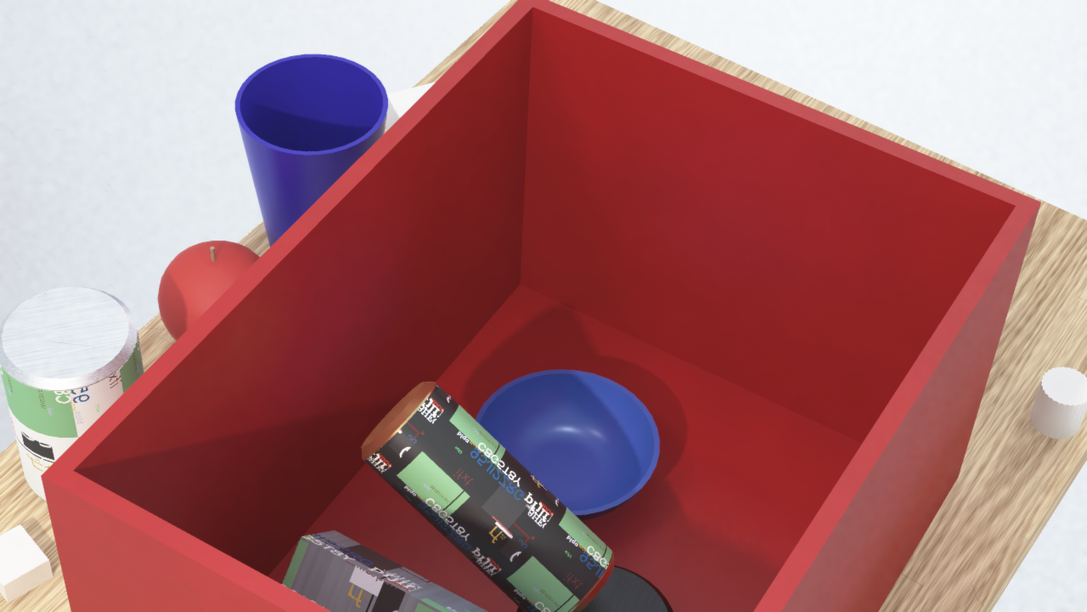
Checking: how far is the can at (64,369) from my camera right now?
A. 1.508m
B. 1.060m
B. 1.060m

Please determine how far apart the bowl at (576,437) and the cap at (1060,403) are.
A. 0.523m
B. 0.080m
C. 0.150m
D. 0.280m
D. 0.280m

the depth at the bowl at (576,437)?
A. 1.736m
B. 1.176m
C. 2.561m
B. 1.176m

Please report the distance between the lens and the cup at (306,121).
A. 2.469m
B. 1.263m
B. 1.263m

